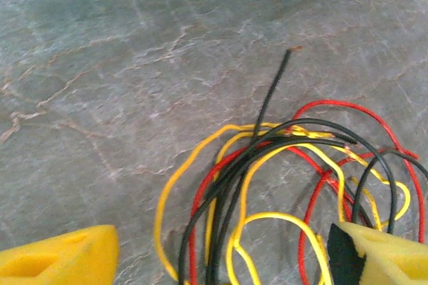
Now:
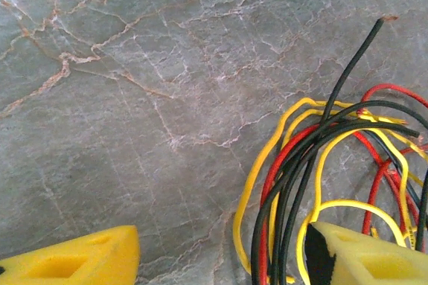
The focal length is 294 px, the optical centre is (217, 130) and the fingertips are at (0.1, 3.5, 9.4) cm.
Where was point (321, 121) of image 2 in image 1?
[251, 142]
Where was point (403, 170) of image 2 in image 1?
[339, 178]
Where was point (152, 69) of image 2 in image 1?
[90, 116]
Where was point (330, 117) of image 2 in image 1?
[258, 137]
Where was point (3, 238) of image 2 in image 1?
out of view
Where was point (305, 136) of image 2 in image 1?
[235, 157]
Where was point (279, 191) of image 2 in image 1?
[211, 209]
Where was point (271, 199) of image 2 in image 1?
[199, 216]
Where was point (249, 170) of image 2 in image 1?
[185, 192]
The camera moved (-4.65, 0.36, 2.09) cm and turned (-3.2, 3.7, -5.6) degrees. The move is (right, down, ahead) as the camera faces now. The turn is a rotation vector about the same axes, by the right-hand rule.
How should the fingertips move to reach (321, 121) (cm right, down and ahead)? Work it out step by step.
Same point in image 1: (251, 142)
Lens distortion: small
Corrected for the turn = (251, 142) rotated by (3.2, -3.7, 5.6) degrees = (231, 128)
Disparity in x = 231 - 321 = -90 px
Pixels from centre = 231 - 217 = 14 px
Depth = (focal length * move right - pixels from centre * move ahead) / disparity = (294 * (-4.65) - 14 * 2.09) / (-90) = (-1367.1 - 29.26) / (-90) = -1396.36 / (-90) = 15.5 cm
Right of the camera = (x - centre x) * depth / focal length = (321 - 217) * 15.5 / 294 = 5.5 cm
Down from the camera = (y - centre y) * depth / focal length = (121 - 130) * 15.5 / 294 = -0.5 cm
From the fingertips = (right, down, depth) - fingertips = (5.5, -0.5, 15.5) - (0.1, 3.5, 9.4) = (5.4, -4.0, 6.1) cm
Between the fingers? no
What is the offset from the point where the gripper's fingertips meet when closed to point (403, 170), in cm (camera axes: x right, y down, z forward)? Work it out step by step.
Same point in image 1: (339, 178)
Lens distortion: small
Corrected for the turn = (339, 178) rotated by (3.2, -3.7, 5.6) degrees = (312, 171)
Disparity in x = 312 - 403 = -91 px
Pixels from centre = 312 - 217 = 95 px
Depth = (focal length * move right - pixels from centre * move ahead) / disparity = (294 * (-4.65) - 95 * 2.09) / (-91) = (-1367.1 - 198.55) / (-91) = -1565.65 / (-91) = 17.2 cm
Right of the camera ≈ 11.0 cm
Down from the camera ≈ 2.4 cm
From the fingertips = (right, down, depth) - fingertips = (11.0, 2.4, 17.2) - (0.1, 3.5, 9.4) = (10.9, -1.1, 7.8) cm
Between the fingers? no
